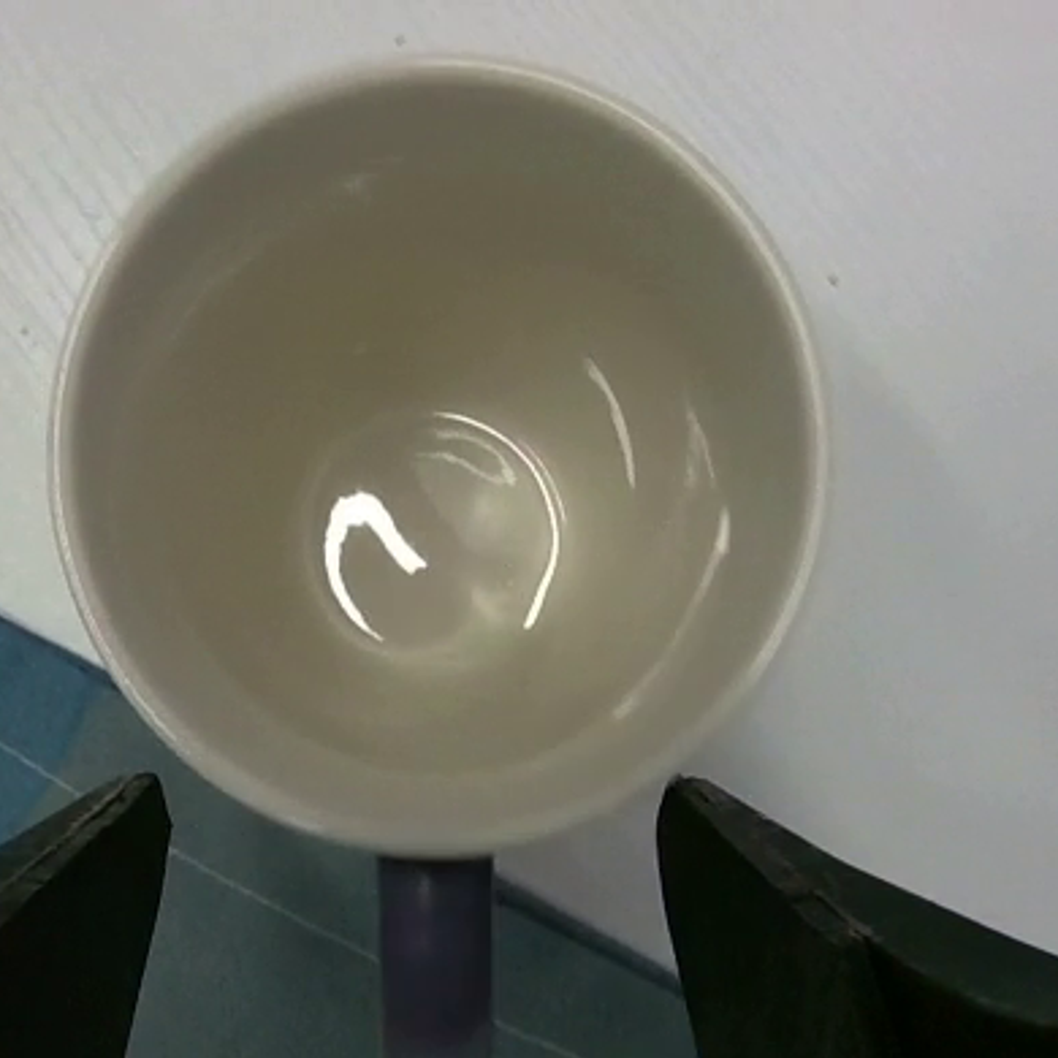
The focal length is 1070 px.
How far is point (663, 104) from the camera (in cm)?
20.9
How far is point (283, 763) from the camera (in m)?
0.111
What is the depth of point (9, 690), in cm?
20.7
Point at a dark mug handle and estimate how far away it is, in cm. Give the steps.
Location: (435, 902)
Endpoints: (383, 976), (492, 976)
Apparent size = 492 - 383 = 109 px
Physical size ~ 1.3 cm
Distance = focal length * physical size / apparent size = 1070 * 1.3 / 109 = 12.8 cm
